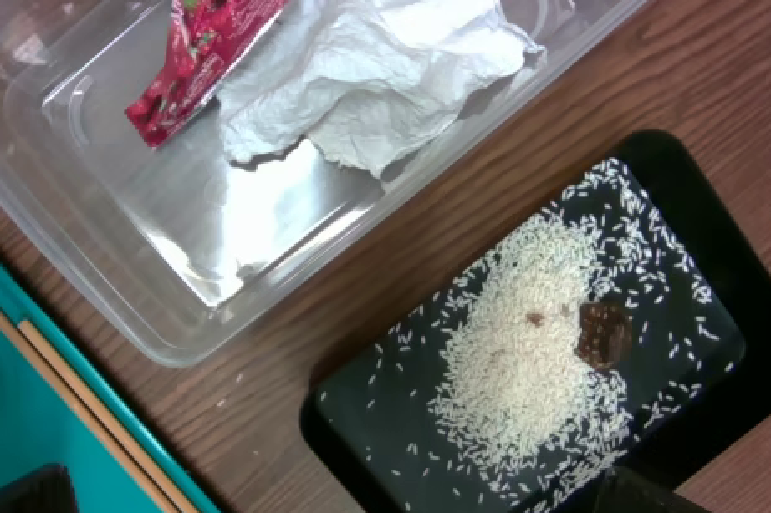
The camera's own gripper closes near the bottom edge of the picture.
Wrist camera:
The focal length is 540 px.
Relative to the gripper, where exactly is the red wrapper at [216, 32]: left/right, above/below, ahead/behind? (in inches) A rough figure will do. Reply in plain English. Move the gripper 2 inches left, 3 inches up and 10 inches forward.
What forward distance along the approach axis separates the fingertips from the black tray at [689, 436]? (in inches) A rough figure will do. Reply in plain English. 8 inches ahead.
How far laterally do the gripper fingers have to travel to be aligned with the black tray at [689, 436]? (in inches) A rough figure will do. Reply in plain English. That's 9 inches right.
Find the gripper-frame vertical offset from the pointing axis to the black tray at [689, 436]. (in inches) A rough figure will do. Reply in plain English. The up/down move of the end effector in its own frame that lines it up with the black tray at [689, 436] is 6 inches down.
